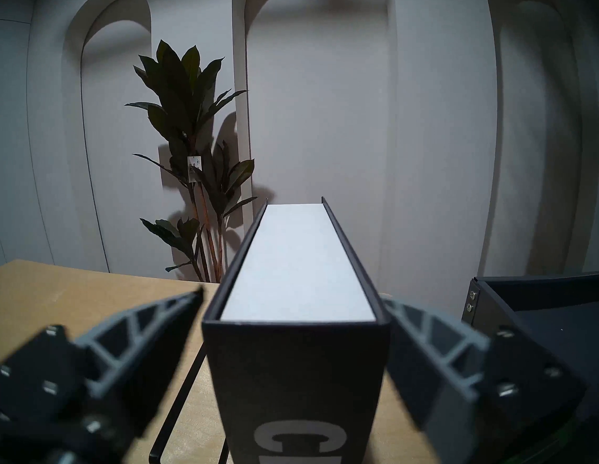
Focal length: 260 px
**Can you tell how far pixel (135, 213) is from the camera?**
171.8 cm

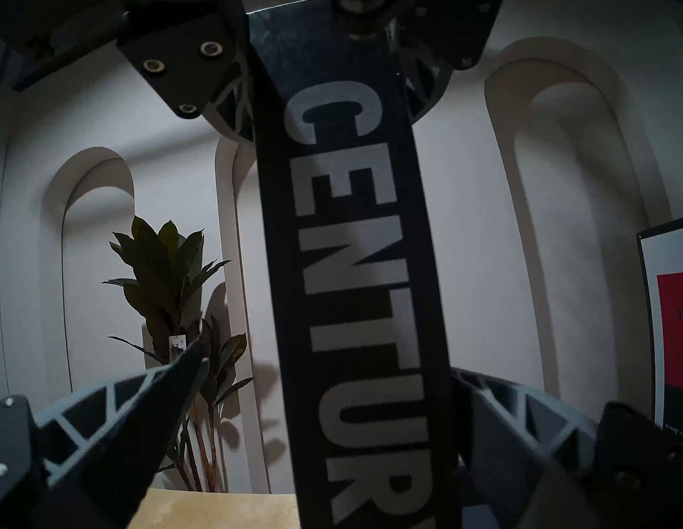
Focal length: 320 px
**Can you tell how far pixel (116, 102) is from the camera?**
166.6 cm

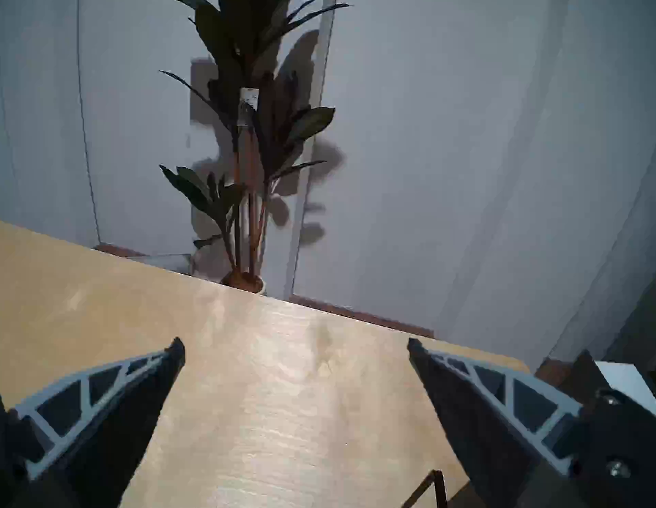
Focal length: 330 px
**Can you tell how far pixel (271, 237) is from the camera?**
149.5 cm

